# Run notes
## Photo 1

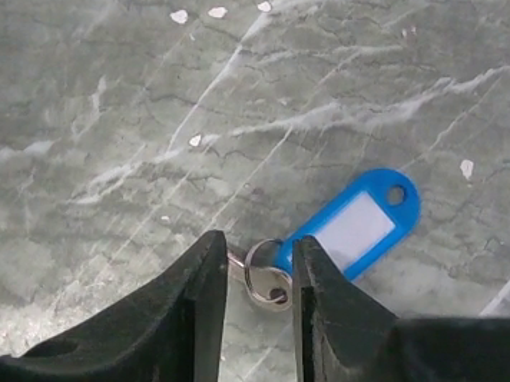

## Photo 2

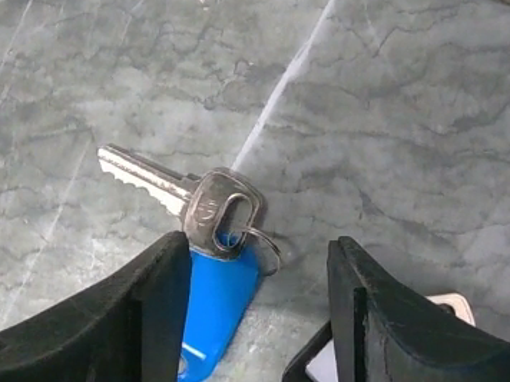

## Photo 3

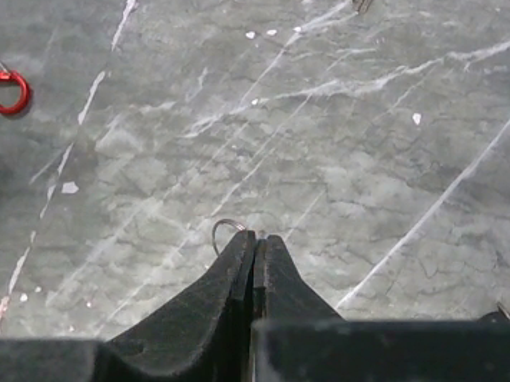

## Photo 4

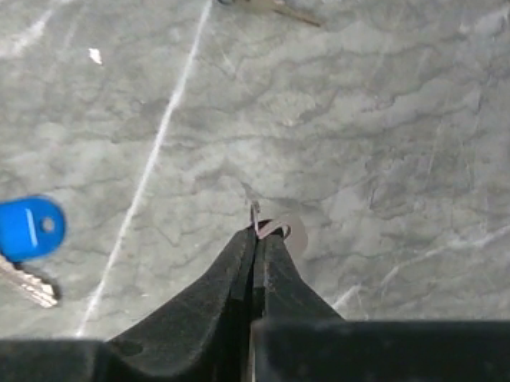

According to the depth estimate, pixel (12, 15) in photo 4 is 8.3 inches from the camera.
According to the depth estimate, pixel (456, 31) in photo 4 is 7.3 inches from the camera.
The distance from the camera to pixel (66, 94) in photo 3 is 11.9 inches.
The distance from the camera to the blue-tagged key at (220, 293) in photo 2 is 6.5 inches.
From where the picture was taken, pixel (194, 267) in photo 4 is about 7.9 inches away.
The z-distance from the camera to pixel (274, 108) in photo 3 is 10.9 inches.
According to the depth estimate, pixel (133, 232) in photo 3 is 11.2 inches from the camera.
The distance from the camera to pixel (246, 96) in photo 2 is 6.2 inches.
